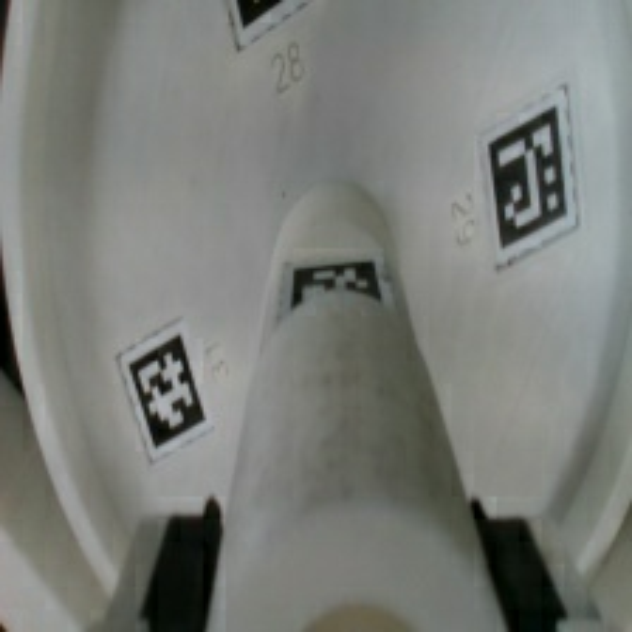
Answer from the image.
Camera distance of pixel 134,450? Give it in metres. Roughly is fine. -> Around 0.16 m
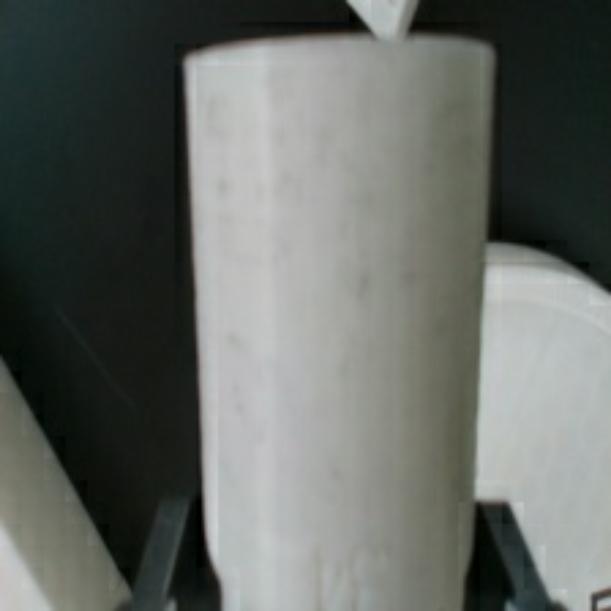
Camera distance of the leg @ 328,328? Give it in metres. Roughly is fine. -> Around 0.06 m
